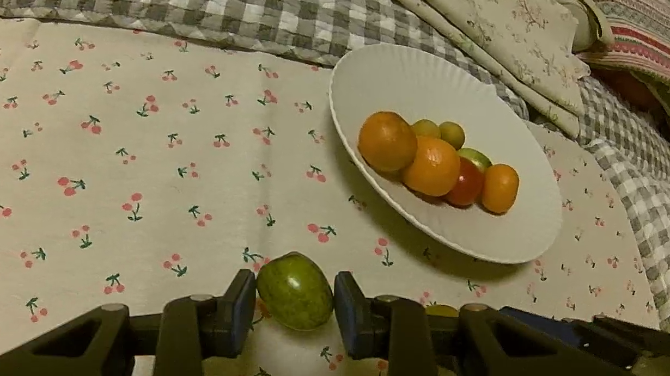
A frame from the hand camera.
Input: Could you tell me the width of the green fruit located at <293, 286>?
[A] 15mm [B] 8mm [C] 44mm [D] 25mm
Output: [D]
Input: I'd like to know the distance between the red tomato located at <468, 188> and the green fruit located at <293, 286>.
[A] 350mm [B] 180mm
Output: [B]
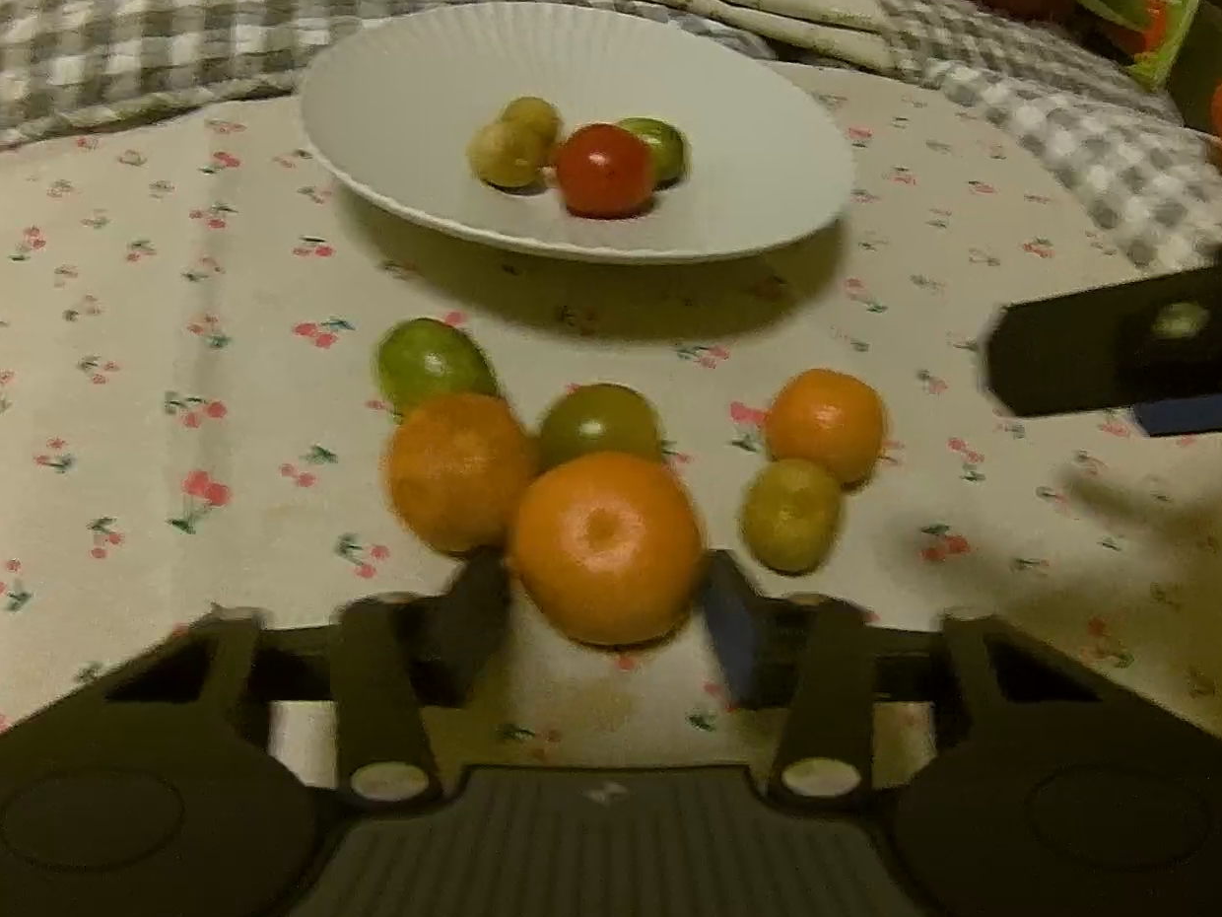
Input: Could you tell me the width of the red fruit located at <600, 168>?
[A] 151mm [B] 72mm [C] 314mm [D] 35mm
Output: [D]
Input: I'd like to know the distance between the white ribbed plate located at <397, 97> and the red fruit located at <600, 168>.
[A] 146mm [B] 221mm [C] 97mm
Output: [C]
